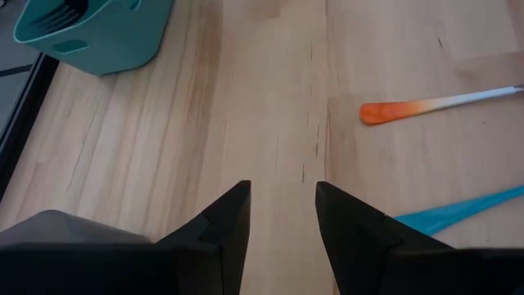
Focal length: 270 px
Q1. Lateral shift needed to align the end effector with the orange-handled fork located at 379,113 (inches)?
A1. Just about 3.0 inches right.

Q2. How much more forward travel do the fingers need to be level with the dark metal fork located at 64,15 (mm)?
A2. That'd be 268 millimeters.

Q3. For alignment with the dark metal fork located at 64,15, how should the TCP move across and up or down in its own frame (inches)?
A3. Move the gripper 10.3 inches left and 4.0 inches up.

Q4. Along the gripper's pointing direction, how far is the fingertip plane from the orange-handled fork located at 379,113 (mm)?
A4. Still 101 millimeters.

